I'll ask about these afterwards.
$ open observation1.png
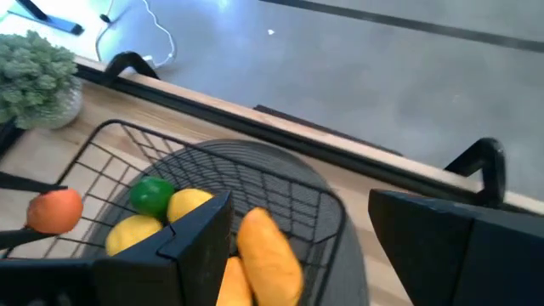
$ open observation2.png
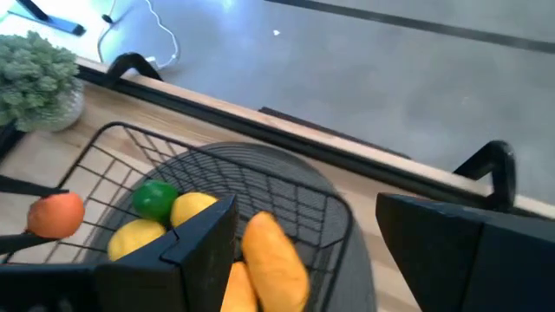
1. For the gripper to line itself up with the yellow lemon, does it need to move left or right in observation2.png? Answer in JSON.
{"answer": "left"}
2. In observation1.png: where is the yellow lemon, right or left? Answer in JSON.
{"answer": "left"}
